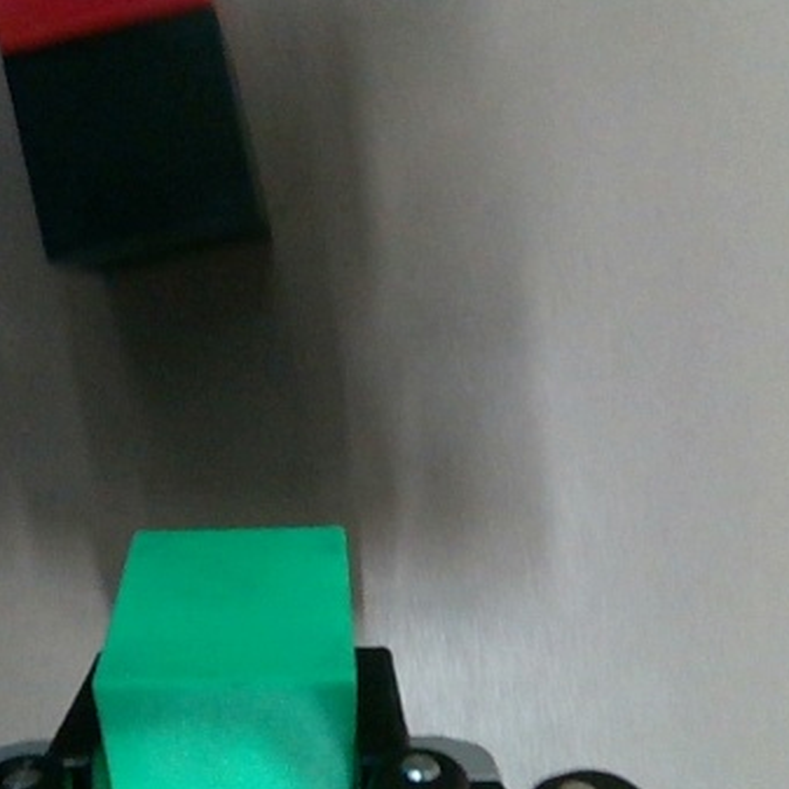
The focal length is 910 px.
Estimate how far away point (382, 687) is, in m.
0.142
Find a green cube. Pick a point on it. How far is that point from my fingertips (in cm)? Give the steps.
Where the fingertips would meet: at (243, 696), depth ≈ 16.4 cm
Green cube: at (232, 722), depth ≈ 12.4 cm
Ahead = object depth - fingertip depth = 12.4 - 16.4 = -4.0 cm
Right of the fingertips ≈ 0.1 cm
Down from the fingertips ≈ -1.1 cm
Distance = √(ahead² + right² + down²) = √((-4.0)² + 0.1² + (-1.1)²) = 4.1 cm
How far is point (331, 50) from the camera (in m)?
0.170
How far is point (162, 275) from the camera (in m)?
0.172
